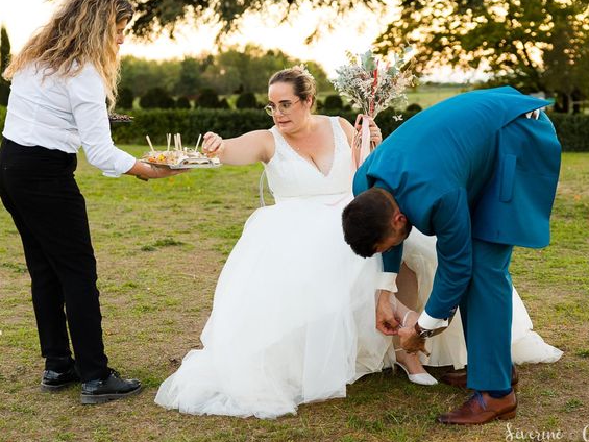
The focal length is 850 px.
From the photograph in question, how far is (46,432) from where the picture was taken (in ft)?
14.0

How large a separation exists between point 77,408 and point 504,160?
259 cm

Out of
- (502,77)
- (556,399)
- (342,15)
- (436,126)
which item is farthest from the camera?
(502,77)

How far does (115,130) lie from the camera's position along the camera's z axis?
25.5 metres

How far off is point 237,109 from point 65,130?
834 inches

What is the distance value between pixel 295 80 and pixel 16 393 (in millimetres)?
2480

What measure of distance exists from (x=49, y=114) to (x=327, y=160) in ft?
5.95

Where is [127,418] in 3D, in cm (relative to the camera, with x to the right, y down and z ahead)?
(-87, 103, 440)

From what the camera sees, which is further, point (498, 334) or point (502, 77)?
point (502, 77)

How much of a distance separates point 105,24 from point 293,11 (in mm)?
20115

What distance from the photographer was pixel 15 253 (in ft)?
28.9

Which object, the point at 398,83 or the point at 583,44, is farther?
the point at 583,44

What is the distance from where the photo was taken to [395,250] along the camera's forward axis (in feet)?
14.0

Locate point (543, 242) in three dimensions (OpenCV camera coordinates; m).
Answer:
(1.17, 0.10, 4.00)

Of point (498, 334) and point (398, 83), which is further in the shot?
point (398, 83)

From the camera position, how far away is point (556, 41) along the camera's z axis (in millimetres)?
29439

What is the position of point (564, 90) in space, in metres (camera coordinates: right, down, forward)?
(9.51, -4.61, 29.89)

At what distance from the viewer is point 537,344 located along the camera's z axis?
17.0ft

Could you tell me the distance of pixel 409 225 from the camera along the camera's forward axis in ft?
12.3

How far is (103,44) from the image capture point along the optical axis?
429cm

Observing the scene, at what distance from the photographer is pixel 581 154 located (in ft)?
71.1

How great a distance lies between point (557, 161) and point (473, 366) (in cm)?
107

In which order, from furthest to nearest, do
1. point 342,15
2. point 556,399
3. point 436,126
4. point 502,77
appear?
point 502,77
point 342,15
point 556,399
point 436,126
